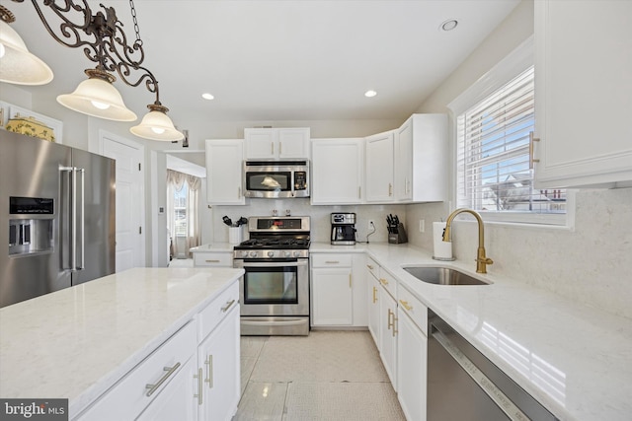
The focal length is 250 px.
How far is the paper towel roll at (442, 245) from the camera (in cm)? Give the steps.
Edges: (442, 221), (442, 260)
True size ≈ 31.1 cm
Size in pixels = 260 - 221 = 39 px
Distance = focal length × true size / size in pixels = 250 × 31.1 / 39 = 199.4 cm
